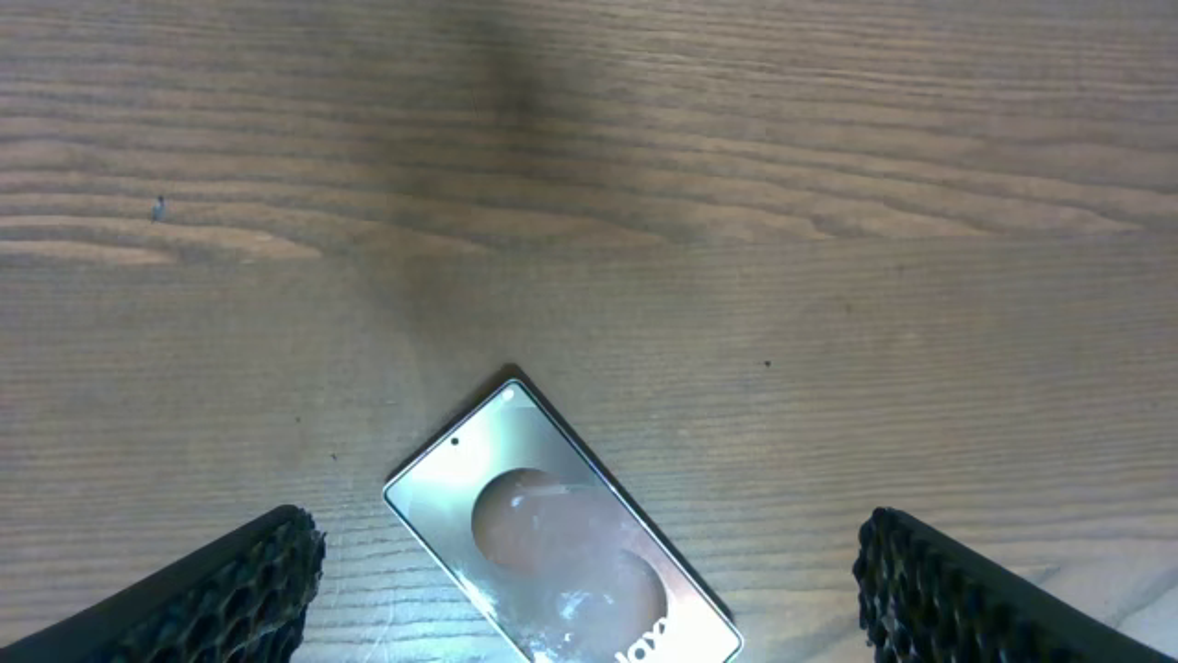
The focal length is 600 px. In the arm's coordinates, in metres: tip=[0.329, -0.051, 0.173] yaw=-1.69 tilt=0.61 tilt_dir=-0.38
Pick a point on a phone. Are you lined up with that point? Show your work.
Phone: at (538, 535)
Going straight down, the gripper lands at: (521, 460)
Offset right in the image ~ 0.009 m
Offset up in the image ~ -0.032 m
Image right, in the arm's axes = (cos(yaw), sin(yaw)) = (cos(-1.69), sin(-1.69)) = (-0.119, -0.993)
Image up, in the arm's axes = (-sin(yaw), cos(yaw)) = (0.993, -0.119)
Move = offset right * image right + offset up * image up = 0.009 * (-0.119, -0.993) + (-0.032) * (0.993, -0.119) = (-0.033, -0.005) m
New position = tip + move = (0.329, -0.051) + (-0.033, -0.005) = (0.296, -0.056) m
Length of the move = sqrt((-0.033)**2 + (-0.005)**2) = 0.033 m
Lined up (within 0.02 m)? 0.033 >= 0.02, so no
